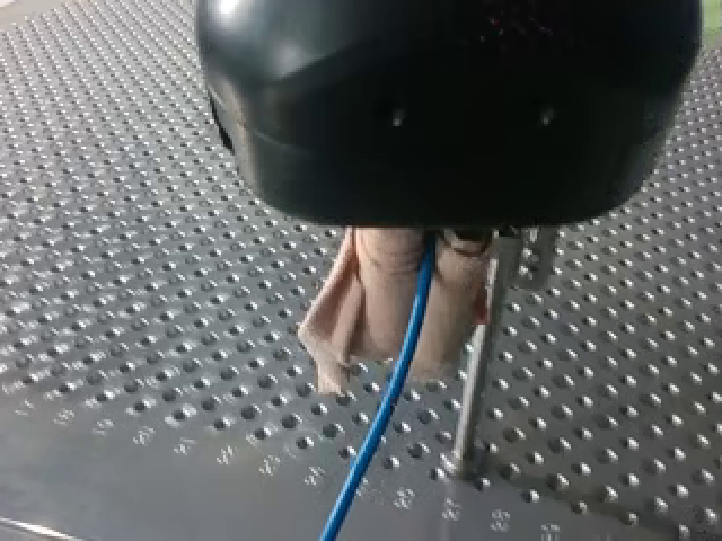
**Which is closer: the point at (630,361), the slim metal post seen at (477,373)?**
slim metal post seen at (477,373)

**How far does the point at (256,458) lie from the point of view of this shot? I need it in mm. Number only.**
297

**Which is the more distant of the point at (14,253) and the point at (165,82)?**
point at (165,82)

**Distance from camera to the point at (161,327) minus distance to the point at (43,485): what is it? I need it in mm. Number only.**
77

